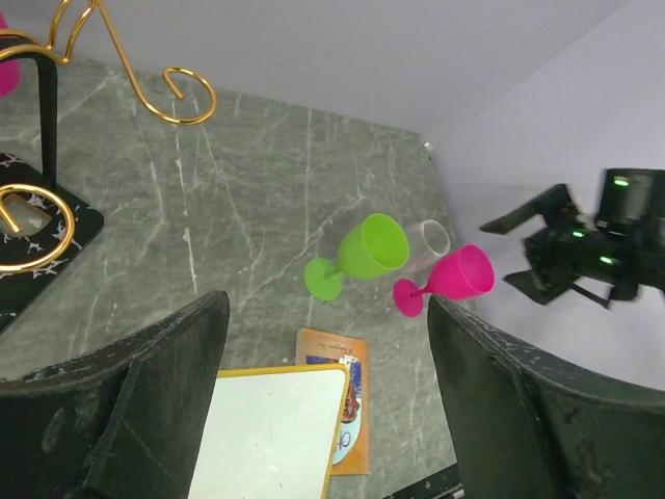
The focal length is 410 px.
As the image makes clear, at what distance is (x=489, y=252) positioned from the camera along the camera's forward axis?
905 millimetres

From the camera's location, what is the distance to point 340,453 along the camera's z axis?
57.8 cm

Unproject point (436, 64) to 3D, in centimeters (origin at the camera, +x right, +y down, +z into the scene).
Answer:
(20.0, -35.6, 76.8)

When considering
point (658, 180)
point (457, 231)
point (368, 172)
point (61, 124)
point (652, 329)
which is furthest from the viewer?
point (457, 231)

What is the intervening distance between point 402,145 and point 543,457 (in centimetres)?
93.4

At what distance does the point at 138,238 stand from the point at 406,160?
61.5cm

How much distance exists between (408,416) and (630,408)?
2.224 feet

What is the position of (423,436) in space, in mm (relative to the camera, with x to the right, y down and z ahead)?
(153, 307, 676)

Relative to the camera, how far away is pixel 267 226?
661mm

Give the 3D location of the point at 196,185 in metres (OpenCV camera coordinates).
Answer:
(-0.205, -0.101, 0.618)

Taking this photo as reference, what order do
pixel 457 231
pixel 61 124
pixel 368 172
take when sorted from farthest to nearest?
pixel 457 231, pixel 368 172, pixel 61 124

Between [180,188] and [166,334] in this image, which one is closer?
[166,334]

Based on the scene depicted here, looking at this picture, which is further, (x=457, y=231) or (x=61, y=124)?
(x=457, y=231)

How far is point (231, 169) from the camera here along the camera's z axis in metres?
0.66

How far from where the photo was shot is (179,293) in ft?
1.79

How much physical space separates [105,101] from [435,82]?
0.60 metres

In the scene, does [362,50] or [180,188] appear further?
[362,50]

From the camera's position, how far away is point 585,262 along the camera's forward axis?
0.46 m

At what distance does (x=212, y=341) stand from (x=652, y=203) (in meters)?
0.47

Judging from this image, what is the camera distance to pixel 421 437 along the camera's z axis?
2.206ft

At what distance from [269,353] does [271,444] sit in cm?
15.2

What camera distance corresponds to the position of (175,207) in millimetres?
586

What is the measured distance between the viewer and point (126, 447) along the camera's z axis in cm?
7.7
